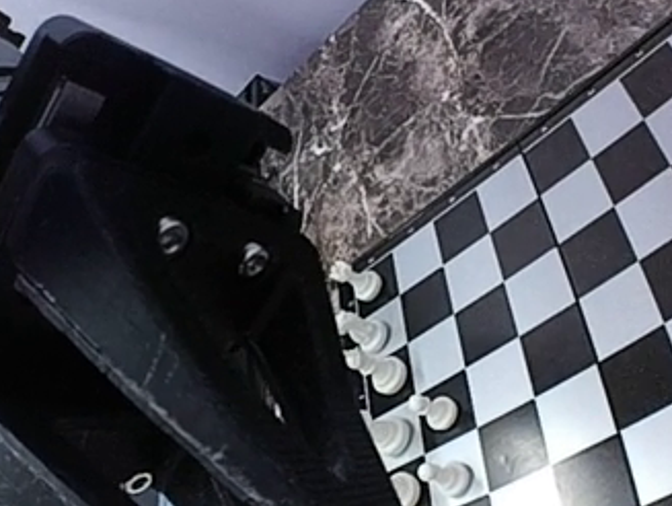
**Question:** Distance of the spot at pixel column 68, row 97 from camera < 0.07 m? Write 1 for yes and 0 for no.
**Answer:** 0

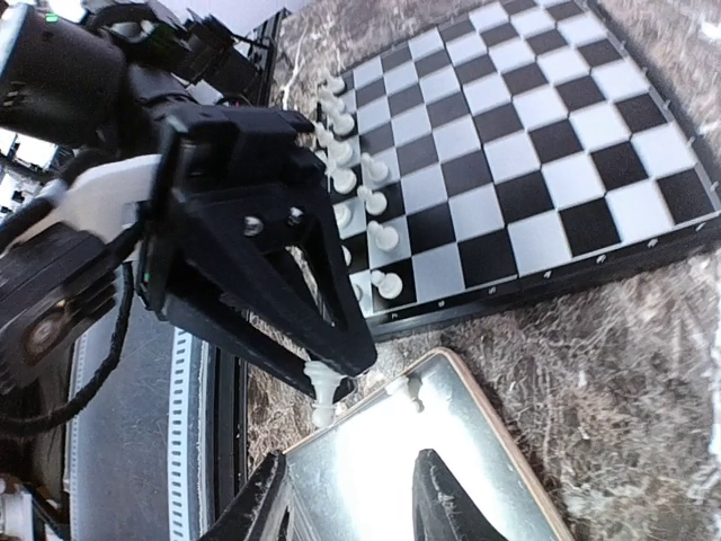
**Question:** Distance of the spot at pixel column 615, row 496 from camera < 0.063 m? Write 1 for yes and 0 for no.
**Answer:** 0

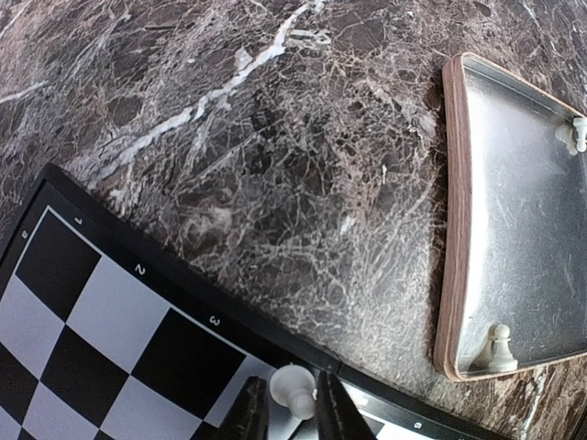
**Question:** Distance of the spot at pixel column 336, row 58 from camera < 0.1 m? Write 1 for yes and 0 for no.
**Answer:** 0

